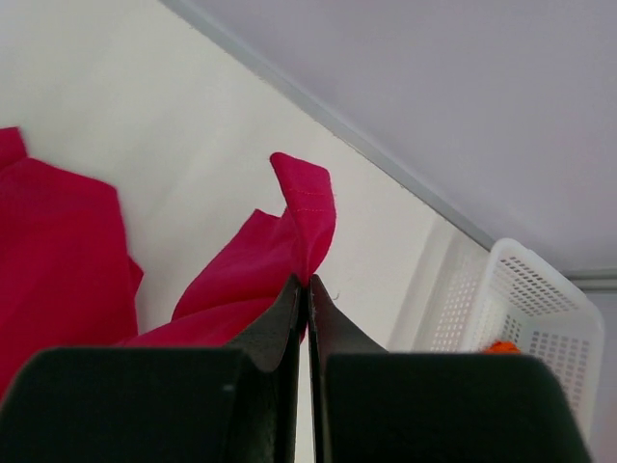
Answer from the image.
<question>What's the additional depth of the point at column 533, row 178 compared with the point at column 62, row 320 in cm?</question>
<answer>about 14.0 centimeters</answer>
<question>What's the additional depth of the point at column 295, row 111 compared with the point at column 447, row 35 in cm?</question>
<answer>about 14.4 centimeters</answer>
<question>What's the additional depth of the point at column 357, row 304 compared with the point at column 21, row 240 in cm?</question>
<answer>about 15.8 centimeters</answer>
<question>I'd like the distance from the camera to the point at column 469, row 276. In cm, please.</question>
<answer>about 52.2 centimeters</answer>
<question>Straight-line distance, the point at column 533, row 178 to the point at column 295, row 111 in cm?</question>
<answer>about 32.7 centimeters</answer>
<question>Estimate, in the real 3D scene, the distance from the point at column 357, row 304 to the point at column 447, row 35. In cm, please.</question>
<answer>about 33.2 centimeters</answer>
